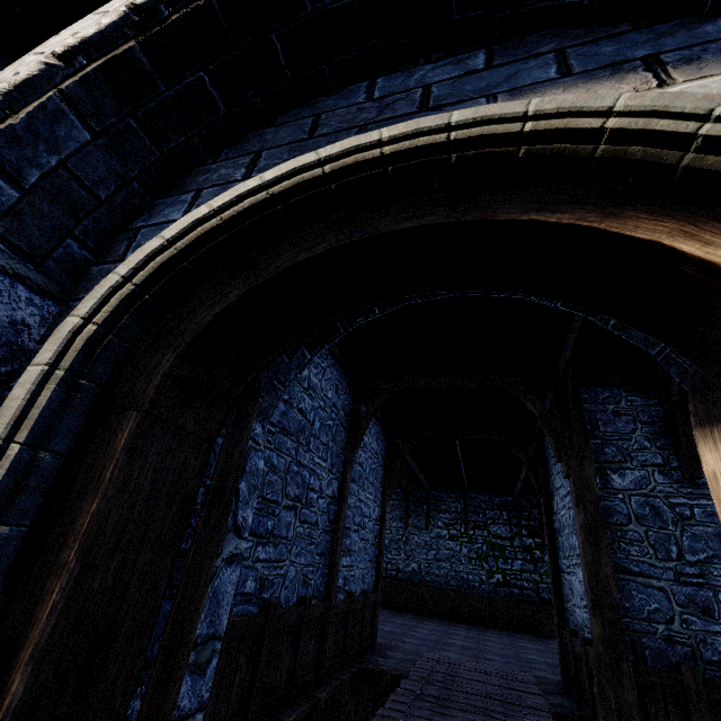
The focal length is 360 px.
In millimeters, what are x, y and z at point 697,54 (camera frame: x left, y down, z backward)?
(-1007, -913, -1076)

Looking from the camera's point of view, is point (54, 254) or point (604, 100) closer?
point (604, 100)

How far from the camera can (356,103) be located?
154cm

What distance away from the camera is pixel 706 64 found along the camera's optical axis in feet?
3.43

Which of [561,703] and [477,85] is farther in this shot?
[561,703]

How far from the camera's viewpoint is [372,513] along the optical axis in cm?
844

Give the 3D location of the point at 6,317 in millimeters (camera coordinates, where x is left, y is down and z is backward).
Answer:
(1221, -149, -1242)

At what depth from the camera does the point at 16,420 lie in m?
0.94

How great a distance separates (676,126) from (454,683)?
7.29 metres

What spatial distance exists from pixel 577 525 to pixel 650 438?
71.7 inches

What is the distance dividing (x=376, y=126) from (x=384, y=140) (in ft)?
1.25

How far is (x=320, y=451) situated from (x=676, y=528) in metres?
5.17

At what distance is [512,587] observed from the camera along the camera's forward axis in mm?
14656

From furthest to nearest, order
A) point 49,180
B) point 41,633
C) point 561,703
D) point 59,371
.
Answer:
point 561,703 → point 49,180 → point 59,371 → point 41,633

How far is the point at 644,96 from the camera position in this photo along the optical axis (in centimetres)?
86

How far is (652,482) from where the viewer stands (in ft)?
17.5

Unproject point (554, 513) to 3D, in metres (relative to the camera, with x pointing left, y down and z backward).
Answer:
(-4.24, 3.33, -7.87)

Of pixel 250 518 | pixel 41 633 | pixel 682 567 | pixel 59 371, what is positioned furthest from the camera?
pixel 682 567

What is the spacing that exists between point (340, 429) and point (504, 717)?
4.41m

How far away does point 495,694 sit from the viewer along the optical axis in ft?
17.3

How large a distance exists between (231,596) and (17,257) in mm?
2190

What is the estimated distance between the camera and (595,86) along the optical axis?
1140 mm

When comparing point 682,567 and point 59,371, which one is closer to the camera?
point 59,371
